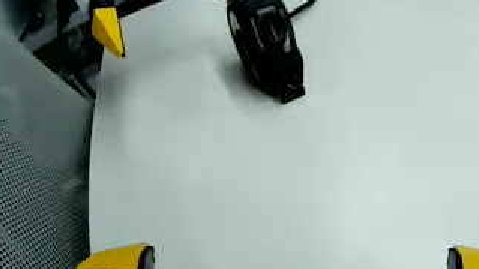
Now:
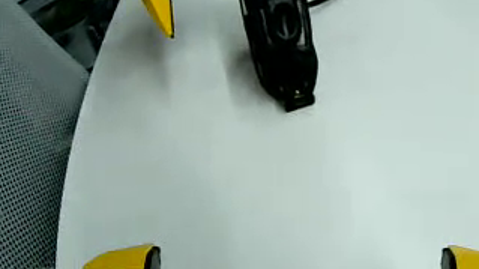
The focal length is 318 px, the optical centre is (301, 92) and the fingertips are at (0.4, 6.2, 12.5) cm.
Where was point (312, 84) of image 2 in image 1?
[301, 78]
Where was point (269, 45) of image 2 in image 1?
[261, 48]
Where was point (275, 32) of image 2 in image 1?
[265, 36]
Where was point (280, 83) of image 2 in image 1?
[274, 81]
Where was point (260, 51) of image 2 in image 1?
[253, 55]
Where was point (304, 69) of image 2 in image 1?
[292, 66]
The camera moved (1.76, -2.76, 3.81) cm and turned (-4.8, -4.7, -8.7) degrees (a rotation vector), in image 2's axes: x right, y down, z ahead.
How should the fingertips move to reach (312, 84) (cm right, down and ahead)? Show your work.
Match in image 1: (301, 78)
Lens distortion: small
Corrected for the turn = (301, 78) rotated by (4.8, 4.7, 8.7) degrees = (331, 53)
Shift in y = 53 - 84 = -31 px
Pixels from centre = 53 - 92 = -39 px
Depth = (focal length * move down - pixels from centre * move ahead) / shift = (318 * (-2.76) - (-39) * 3.81) / (-31) = (-877.68 - (-148.59)) / (-31) = -729.09 / (-31) = 23.5 cm
Right of the camera = (x - centre x) * depth / focal length = (312 - 301) * 23.5 / 318 = 0.8 cm
Down from the camera = (y - centre y) * depth / focal length = (84 - 92) * 23.5 / 318 = -0.6 cm
From the fingertips = (right, down, depth) - fingertips = (0.8, -0.6, 23.5) - (0.4, 6.2, 12.5) = (0.4, -6.8, 11.0) cm
Between the fingers? no
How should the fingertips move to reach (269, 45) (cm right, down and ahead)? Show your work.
Match in image 1: (261, 48)
Lens distortion: small
Corrected for the turn = (261, 48) rotated by (4.8, 4.7, 8.7) degrees = (296, 17)
Shift in y = 17 - 45 = -28 px
Pixels from centre = 17 - 92 = -75 px
Depth = (focal length * move down - pixels from centre * move ahead) / shift = (318 * (-2.76) - (-75) * 3.81) / (-28) = (-877.68 - (-285.75)) / (-28) = -591.93 / (-28) = 21.1 cm
Right of the camera = (x - centre x) * depth / focal length = (269 - 301) * 21.1 / 318 = -2.1 cm
Down from the camera = (y - centre y) * depth / focal length = (45 - 92) * 21.1 / 318 = -3.1 cm
From the fingertips = (right, down, depth) - fingertips = (-2.1, -3.1, 21.1) - (0.4, 6.2, 12.5) = (-2.5, -9.3, 8.6) cm
Between the fingers? no
